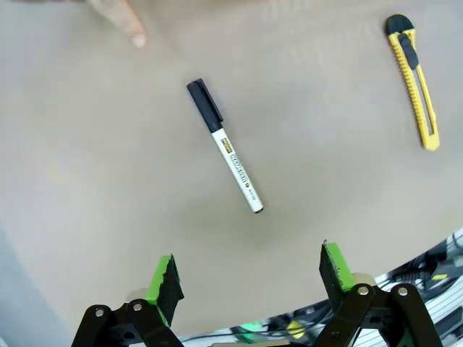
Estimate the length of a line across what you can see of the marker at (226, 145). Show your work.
Real size ≈ 13.8 cm
Edge pixels: (193, 81), (261, 211)
Size in the image = √((261 − 193)² + (211 − 81)²) = 147 px
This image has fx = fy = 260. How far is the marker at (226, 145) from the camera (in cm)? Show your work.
Distance = focal length × real size ÷ size in the image = 260 × 13.8 ÷ 147 = 24.4 cm
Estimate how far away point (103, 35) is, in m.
0.229
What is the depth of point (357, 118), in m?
0.230
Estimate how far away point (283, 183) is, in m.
0.250
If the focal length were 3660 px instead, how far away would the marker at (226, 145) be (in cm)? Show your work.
Distance = focal length × real size ÷ size in the image = 3660 × 13.8 ÷ 147 = 343.6 cm
